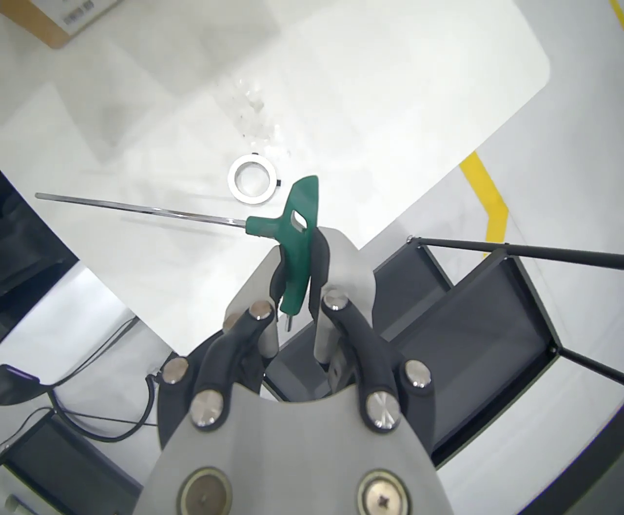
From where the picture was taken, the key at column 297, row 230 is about 12.1 cm away.
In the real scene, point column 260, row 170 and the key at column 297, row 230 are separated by 15.5 cm, point to point.
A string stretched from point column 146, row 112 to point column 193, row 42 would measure 8.7 cm.
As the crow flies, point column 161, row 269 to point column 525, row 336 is 84.3 cm.
